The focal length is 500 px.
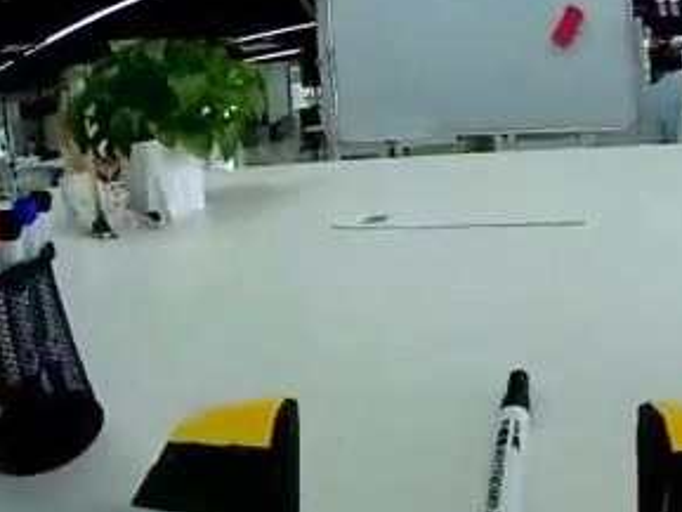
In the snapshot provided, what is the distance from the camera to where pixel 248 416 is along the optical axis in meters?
0.104

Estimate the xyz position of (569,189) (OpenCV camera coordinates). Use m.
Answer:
(0.305, -0.085, 0.612)

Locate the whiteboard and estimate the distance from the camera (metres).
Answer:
(480, 36), 1.225 metres

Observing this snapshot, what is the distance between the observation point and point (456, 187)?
728 mm

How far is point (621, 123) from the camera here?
1130 millimetres

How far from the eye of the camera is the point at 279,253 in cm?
52.8

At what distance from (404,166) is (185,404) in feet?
2.673

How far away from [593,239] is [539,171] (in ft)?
1.247

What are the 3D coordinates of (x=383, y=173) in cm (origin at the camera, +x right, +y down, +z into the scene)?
(8.2, -16.0, 95.9)

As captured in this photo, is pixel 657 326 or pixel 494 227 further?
pixel 494 227

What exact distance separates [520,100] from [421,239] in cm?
92.7

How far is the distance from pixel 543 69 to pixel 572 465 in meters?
1.244

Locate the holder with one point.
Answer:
[12,366]

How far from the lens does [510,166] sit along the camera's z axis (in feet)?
2.746

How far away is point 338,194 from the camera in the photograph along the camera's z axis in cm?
81.2

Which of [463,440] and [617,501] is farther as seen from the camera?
[463,440]

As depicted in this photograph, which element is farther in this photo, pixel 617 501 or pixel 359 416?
pixel 359 416

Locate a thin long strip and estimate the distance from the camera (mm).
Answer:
(456, 225), 534 mm

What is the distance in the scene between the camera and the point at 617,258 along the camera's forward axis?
365 mm

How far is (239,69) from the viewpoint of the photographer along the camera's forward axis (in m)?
0.795
